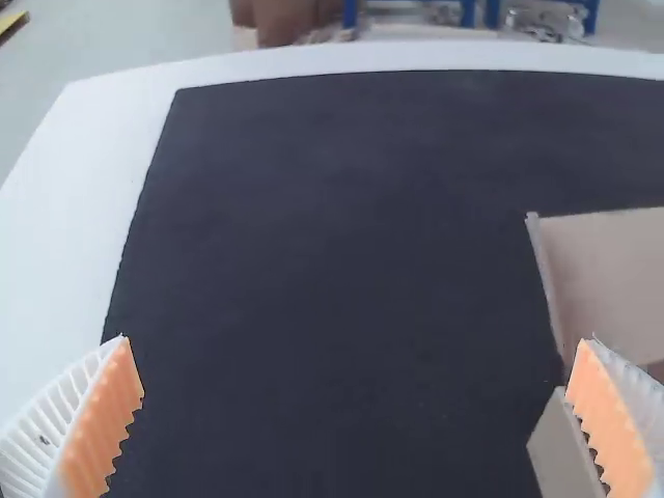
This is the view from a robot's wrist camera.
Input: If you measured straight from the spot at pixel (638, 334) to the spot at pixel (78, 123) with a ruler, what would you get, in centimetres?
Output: About 81.8cm
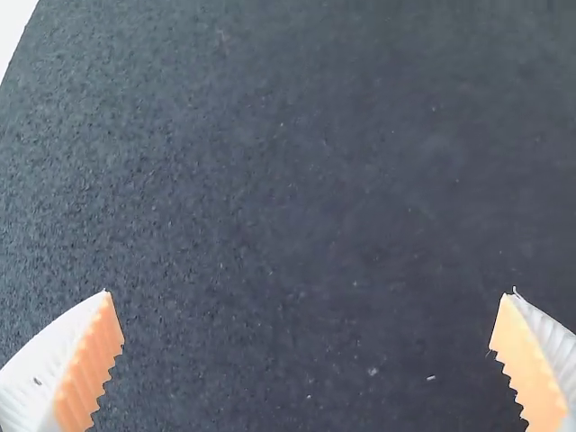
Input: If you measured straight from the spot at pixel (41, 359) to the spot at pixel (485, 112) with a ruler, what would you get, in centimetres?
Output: About 28.3cm
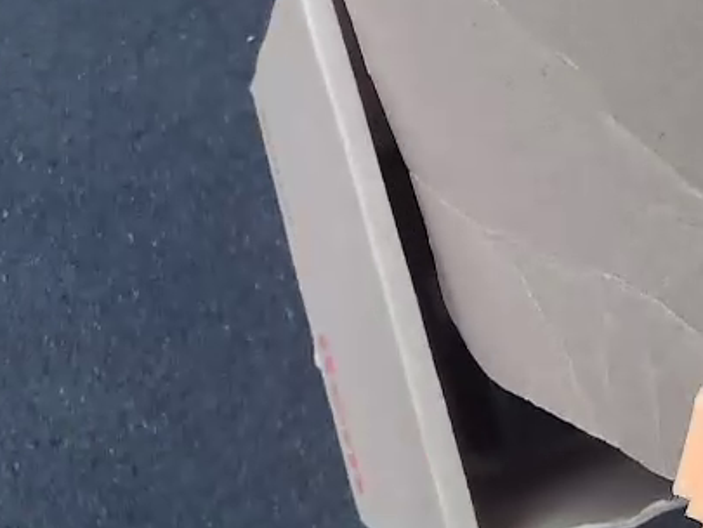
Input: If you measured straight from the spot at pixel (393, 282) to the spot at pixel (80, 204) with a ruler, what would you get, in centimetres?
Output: About 11.5cm
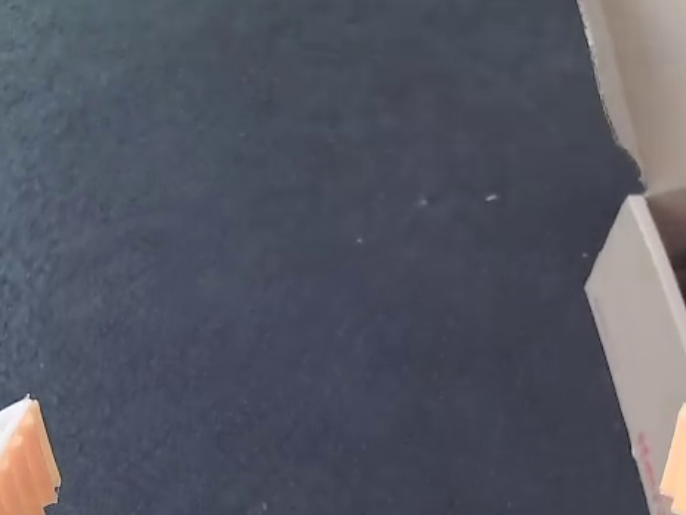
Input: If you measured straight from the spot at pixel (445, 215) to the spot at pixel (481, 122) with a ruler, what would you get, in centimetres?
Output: About 5.6cm
